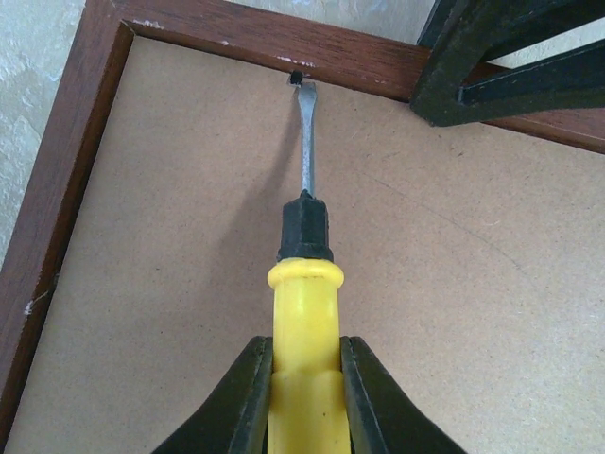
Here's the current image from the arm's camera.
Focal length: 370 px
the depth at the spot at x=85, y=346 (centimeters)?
13.2 cm
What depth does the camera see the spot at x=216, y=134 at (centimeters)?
13.1 cm
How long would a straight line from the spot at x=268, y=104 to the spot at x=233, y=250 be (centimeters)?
5.2 cm
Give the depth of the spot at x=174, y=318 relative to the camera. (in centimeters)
12.9 cm
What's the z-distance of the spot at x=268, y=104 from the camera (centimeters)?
12.9 cm
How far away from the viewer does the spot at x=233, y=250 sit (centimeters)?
12.8 cm
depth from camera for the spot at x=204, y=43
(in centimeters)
12.6 cm
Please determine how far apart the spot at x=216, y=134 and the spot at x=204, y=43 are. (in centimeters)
3.1 cm
